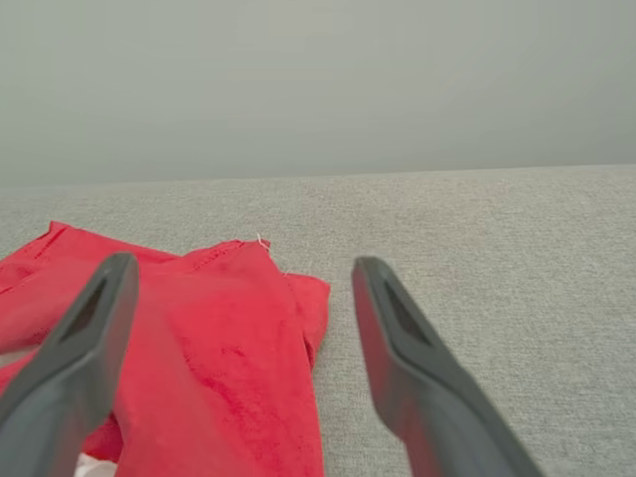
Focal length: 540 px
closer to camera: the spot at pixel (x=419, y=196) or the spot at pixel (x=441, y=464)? The spot at pixel (x=441, y=464).
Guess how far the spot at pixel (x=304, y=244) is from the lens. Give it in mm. About 362 millimeters.
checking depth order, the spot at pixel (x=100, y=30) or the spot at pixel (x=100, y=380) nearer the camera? The spot at pixel (x=100, y=380).
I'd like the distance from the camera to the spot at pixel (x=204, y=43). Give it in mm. About 609 millimeters.
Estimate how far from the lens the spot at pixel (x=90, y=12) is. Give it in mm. About 598 millimeters.
